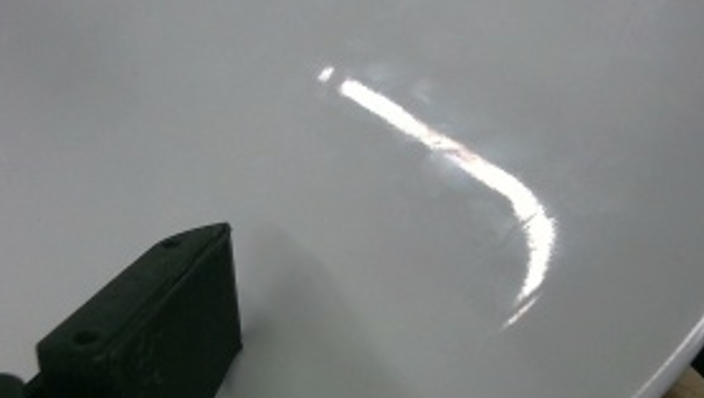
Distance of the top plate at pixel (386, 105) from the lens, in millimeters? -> 118
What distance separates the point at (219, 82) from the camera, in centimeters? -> 14.0
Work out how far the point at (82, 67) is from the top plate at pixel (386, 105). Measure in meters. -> 0.083
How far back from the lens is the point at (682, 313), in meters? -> 0.069
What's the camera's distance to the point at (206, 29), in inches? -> 5.8
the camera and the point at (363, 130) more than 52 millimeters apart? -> yes
